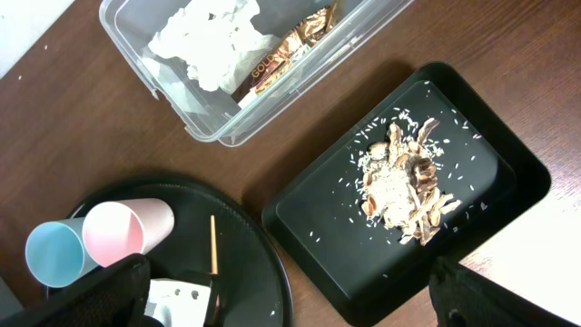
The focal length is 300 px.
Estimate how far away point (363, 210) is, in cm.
36.5
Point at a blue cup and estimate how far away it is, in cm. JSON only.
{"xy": [59, 262], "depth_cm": 34.6}
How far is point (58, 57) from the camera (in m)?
0.43
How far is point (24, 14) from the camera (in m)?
0.39
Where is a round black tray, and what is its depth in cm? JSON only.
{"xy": [252, 285], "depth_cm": 38.9}
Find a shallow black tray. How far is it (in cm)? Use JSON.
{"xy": [368, 272], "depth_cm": 36.8}
